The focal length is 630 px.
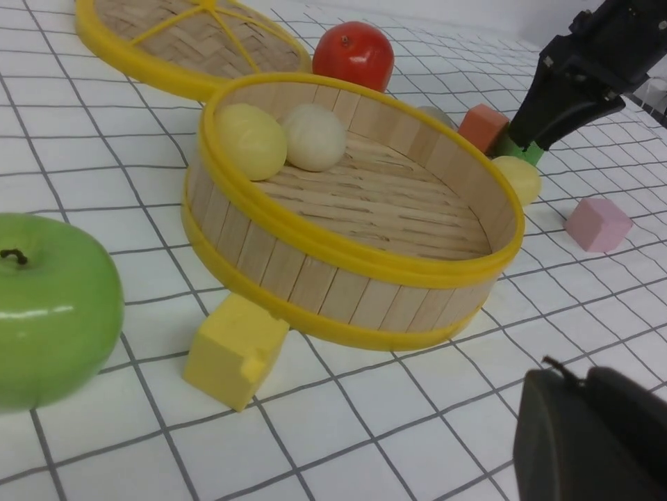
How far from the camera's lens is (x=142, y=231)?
0.373 m

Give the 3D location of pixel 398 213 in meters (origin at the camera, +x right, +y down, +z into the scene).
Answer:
(0.045, -0.025, 0.431)

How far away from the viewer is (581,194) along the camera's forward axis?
637 mm

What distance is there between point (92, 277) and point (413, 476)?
175 millimetres

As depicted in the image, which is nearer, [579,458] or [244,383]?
[579,458]

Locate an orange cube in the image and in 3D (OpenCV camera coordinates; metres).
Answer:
(483, 125), at (0.148, -0.123, 0.620)

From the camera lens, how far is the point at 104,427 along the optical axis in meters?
0.268

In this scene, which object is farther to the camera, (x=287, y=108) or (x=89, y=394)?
(x=287, y=108)

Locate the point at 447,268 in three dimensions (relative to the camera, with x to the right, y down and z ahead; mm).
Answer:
(60, 10, 334)

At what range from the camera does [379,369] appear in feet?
1.150

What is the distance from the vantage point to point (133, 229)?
1.217ft

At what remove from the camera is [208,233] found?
361mm

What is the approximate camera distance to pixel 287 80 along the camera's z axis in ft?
1.504

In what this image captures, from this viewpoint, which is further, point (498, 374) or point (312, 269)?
point (498, 374)

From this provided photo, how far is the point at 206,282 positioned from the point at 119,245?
0.054 metres

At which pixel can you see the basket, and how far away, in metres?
[326,244], 0.316 metres

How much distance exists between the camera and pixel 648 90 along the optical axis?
1.359 meters

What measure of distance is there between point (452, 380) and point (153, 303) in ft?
0.569

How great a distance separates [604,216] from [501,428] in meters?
0.262
